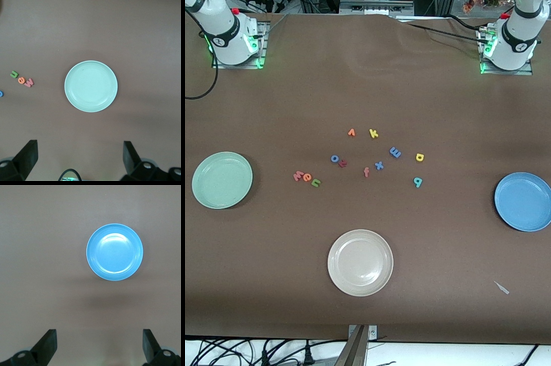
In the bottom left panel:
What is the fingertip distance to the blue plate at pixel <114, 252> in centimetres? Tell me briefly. The gap is 39.4 centimetres.
